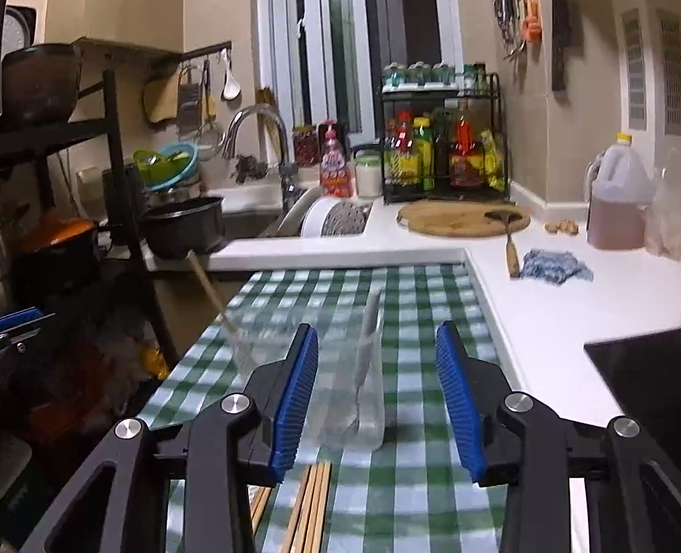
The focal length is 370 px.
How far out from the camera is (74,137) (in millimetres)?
618

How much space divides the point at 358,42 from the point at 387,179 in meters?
0.57

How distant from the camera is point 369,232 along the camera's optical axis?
0.93m

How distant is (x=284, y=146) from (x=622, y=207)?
39.73 inches

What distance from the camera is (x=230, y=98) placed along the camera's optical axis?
1.25 meters

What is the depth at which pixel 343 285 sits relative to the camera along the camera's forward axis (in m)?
0.76

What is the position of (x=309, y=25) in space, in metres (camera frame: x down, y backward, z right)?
(-0.979, -1.213, -0.146)

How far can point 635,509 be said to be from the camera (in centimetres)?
4.2

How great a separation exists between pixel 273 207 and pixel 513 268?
938mm

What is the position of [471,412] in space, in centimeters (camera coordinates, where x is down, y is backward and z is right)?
(3.2, -7.9, 3.0)

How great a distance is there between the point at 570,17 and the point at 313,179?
1.02 m

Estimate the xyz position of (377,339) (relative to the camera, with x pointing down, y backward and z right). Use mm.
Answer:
(57, -328, 33)

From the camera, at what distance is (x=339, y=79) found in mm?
1290

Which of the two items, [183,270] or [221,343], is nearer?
[221,343]

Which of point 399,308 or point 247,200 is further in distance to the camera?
point 247,200

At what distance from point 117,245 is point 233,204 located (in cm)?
50.4

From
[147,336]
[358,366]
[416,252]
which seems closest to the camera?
[358,366]

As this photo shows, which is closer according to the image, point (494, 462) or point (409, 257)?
point (494, 462)

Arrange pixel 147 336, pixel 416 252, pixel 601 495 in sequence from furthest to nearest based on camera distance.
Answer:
pixel 147 336 → pixel 416 252 → pixel 601 495

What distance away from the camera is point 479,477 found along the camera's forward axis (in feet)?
0.21

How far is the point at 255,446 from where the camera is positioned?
2.87 inches

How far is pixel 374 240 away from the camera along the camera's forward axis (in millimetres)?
856

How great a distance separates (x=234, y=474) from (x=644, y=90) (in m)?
0.96
